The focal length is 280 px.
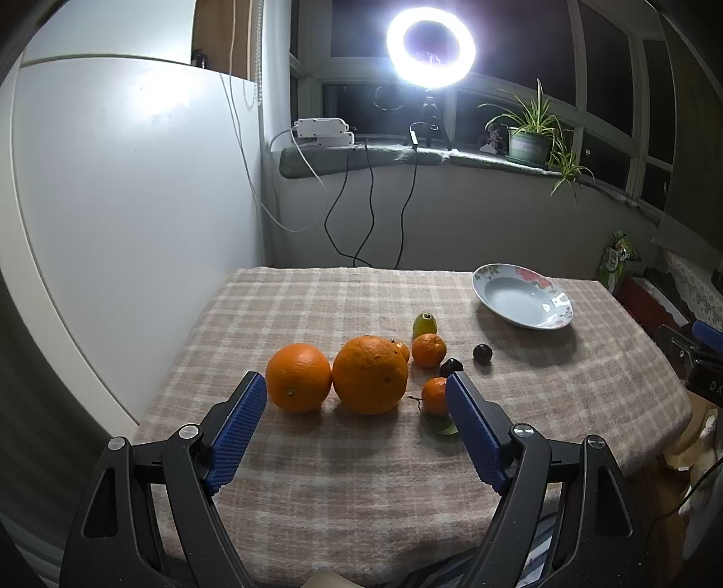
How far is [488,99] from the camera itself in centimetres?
105.6

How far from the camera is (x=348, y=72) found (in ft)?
3.391

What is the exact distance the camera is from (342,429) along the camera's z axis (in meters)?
0.242

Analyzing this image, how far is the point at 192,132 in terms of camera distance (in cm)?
32.2

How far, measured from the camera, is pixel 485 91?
1.021 meters

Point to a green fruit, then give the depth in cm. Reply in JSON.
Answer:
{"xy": [424, 324], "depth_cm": 33.5}

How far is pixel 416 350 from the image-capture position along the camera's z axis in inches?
11.79

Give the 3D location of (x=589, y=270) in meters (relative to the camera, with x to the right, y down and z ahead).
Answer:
(0.894, -0.112, 0.780)

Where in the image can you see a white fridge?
[113,203]

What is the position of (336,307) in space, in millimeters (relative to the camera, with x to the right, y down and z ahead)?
(-28, 11, 402)

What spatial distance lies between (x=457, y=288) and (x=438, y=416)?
0.836 feet

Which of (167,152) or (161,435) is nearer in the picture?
(161,435)

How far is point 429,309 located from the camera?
0.401m

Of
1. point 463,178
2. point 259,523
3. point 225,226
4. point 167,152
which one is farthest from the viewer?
point 463,178

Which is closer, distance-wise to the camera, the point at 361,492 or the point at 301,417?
the point at 361,492

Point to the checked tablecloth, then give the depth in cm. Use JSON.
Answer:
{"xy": [361, 474], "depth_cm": 20.3}

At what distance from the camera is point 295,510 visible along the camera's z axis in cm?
17.3

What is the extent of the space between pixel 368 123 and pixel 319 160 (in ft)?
2.863

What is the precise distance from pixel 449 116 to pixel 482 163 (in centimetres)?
80.6

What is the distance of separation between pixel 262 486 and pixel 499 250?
2.728 feet
